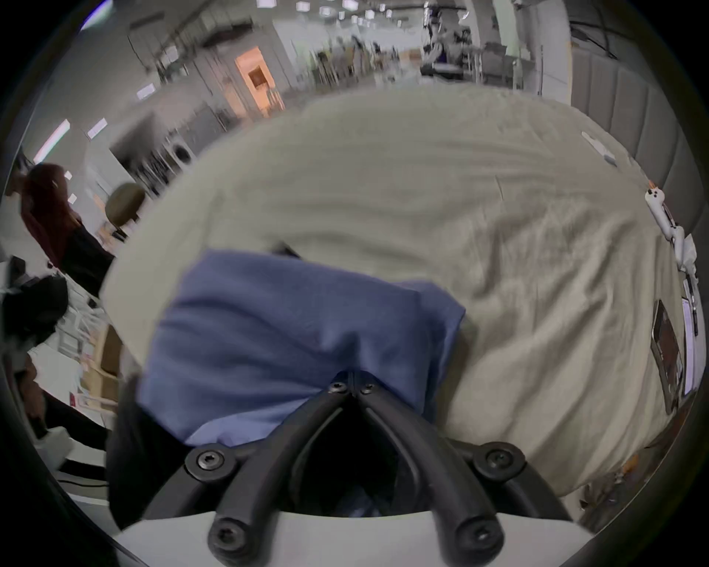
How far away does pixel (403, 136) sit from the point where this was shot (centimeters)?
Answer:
25.4 centimeters
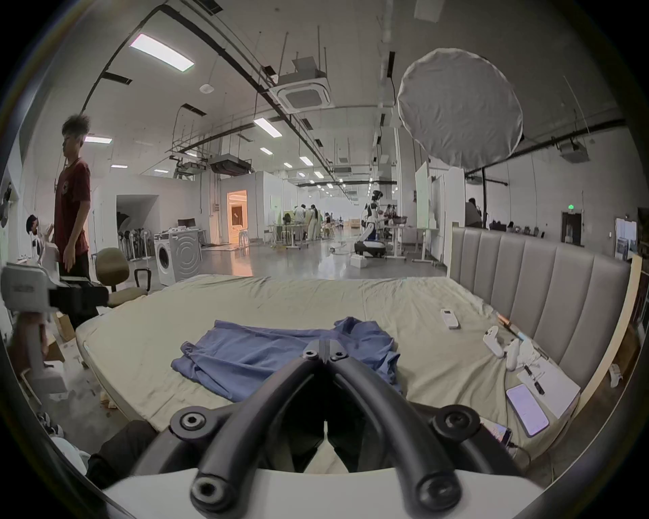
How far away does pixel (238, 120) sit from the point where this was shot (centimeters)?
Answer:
546.4 centimeters
